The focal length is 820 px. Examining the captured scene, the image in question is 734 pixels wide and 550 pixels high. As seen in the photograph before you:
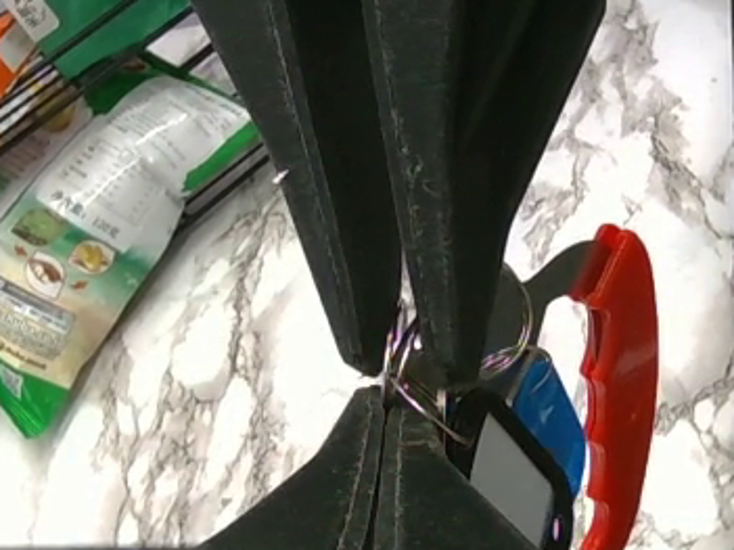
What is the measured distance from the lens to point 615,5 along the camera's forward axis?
0.617 metres

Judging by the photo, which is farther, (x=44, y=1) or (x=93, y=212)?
(x=93, y=212)

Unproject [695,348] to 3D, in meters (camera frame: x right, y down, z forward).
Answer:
(0.171, 0.038, 0.415)

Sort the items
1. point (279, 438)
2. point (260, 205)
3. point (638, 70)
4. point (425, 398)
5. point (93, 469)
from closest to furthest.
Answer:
point (425, 398) < point (279, 438) < point (93, 469) < point (638, 70) < point (260, 205)

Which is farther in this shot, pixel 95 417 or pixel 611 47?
pixel 611 47

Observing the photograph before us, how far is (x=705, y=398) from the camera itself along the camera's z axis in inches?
15.54

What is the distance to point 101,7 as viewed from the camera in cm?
52.2

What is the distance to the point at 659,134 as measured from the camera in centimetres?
51.6

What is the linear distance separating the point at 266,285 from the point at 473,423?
431 millimetres

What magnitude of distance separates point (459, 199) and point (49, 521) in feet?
1.534

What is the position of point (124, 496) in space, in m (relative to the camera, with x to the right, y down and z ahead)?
(-0.145, 0.133, 0.497)

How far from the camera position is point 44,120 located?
53.2cm

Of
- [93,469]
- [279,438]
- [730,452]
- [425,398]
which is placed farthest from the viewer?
[93,469]

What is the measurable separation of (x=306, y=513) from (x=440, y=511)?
0.048 feet

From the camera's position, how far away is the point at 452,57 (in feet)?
0.365

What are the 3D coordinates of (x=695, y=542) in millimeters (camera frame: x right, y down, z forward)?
(148, 121, 354)

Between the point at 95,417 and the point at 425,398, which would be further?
the point at 95,417

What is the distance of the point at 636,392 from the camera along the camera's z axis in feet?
0.699

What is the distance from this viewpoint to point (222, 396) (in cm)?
51.8

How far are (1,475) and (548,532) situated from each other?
0.483 metres

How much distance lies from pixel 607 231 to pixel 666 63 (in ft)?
1.371

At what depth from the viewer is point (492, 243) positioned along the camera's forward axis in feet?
0.438
